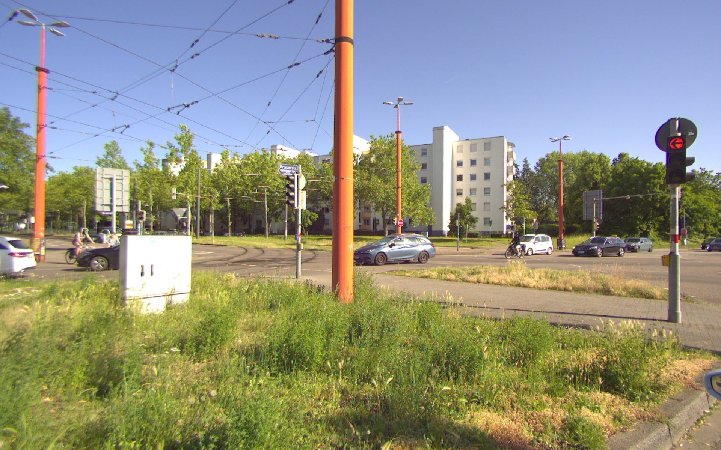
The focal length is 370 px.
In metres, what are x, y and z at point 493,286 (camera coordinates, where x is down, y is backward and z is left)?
(1.57, -10.21, -3.60)

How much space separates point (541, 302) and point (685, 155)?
367 cm

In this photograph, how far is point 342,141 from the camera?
25.0 ft

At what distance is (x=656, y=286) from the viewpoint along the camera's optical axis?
932cm

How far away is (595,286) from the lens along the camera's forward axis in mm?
10032

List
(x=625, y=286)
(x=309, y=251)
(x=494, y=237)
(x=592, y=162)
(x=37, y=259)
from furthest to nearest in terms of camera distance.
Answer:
1. (x=592, y=162)
2. (x=494, y=237)
3. (x=309, y=251)
4. (x=37, y=259)
5. (x=625, y=286)

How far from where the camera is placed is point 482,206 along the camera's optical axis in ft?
233

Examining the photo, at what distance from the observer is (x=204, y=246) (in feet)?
111

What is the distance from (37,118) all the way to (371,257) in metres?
19.4

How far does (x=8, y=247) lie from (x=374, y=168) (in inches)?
1814

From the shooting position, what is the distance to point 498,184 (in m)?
69.6

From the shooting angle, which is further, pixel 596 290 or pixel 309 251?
pixel 309 251

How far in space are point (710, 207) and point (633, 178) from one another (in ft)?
54.5

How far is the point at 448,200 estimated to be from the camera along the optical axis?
73.3 m

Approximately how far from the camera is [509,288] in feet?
32.8

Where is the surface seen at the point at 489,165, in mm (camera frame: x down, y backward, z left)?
(-11313, -70386, -23993)

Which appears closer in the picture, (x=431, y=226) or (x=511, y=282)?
(x=511, y=282)

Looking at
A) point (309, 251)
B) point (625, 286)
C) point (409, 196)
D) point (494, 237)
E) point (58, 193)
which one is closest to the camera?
point (625, 286)

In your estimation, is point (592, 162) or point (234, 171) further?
point (592, 162)

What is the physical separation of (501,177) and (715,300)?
64421mm

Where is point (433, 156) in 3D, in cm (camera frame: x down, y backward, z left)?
(-1315, -7125, -1357)

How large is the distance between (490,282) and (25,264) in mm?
15169

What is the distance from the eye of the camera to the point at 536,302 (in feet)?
26.4
